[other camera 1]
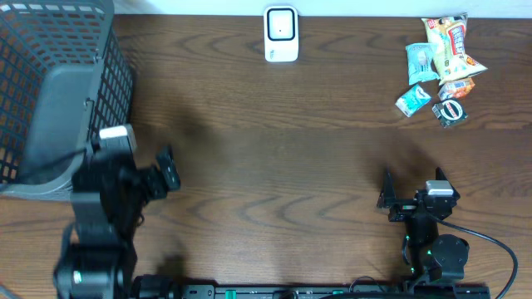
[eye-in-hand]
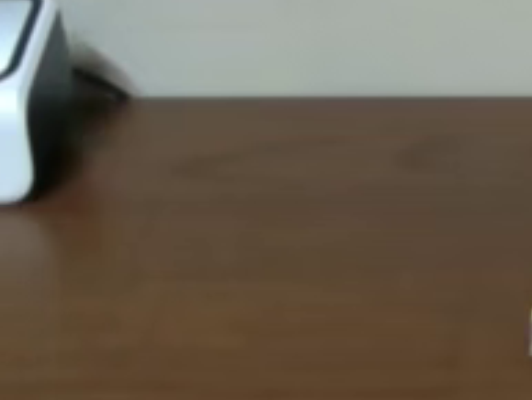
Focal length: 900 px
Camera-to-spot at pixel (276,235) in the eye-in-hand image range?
approx. 0.469m

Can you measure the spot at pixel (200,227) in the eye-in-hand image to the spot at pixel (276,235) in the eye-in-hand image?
approx. 0.042m

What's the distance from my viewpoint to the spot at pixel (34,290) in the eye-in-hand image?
approx. 0.446m

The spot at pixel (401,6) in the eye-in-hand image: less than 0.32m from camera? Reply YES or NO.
NO

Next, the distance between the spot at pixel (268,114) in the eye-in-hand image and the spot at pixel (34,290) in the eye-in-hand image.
approx. 0.218m

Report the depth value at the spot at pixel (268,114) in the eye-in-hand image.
approx. 0.605m

